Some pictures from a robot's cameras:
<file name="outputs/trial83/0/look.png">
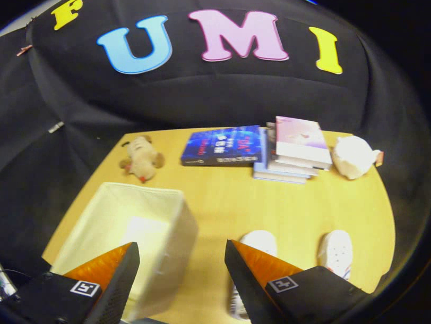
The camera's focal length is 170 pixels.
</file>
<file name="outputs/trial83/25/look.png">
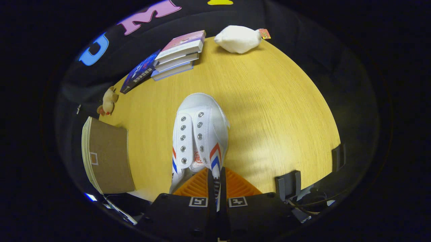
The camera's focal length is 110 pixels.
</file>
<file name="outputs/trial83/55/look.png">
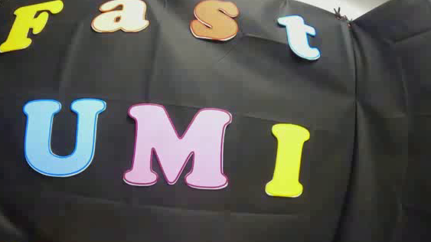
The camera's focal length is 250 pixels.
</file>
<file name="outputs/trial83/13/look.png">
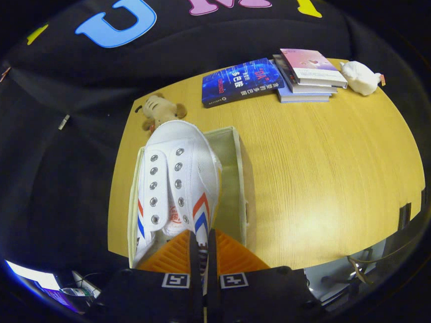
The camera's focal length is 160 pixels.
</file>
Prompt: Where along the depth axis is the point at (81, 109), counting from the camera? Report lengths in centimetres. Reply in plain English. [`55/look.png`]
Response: Roughly 84.3 centimetres.

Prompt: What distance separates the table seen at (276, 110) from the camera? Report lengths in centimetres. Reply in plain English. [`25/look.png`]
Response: It's 22.5 centimetres away.

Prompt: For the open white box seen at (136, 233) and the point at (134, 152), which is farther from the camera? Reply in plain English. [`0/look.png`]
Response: The more distant is the point at (134, 152).

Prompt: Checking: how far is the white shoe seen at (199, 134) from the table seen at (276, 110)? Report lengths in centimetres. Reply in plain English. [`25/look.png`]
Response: Looks like 18.5 centimetres.

